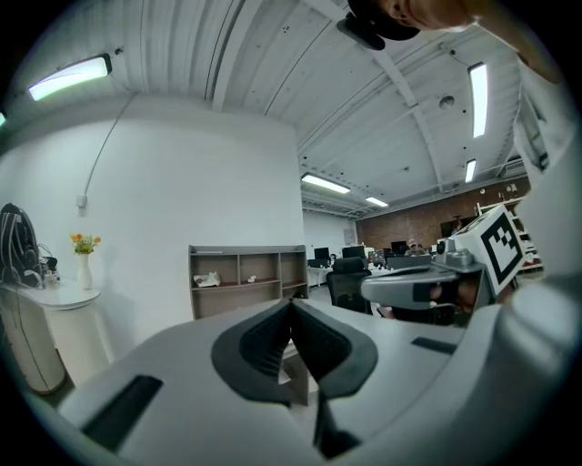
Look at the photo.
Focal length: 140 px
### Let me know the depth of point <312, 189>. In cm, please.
358.1

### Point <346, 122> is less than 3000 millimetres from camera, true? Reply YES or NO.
YES

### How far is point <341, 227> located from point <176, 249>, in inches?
204.7

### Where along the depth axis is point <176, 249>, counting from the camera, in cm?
78.4

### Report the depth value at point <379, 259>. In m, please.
2.670

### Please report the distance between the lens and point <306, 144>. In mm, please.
1965

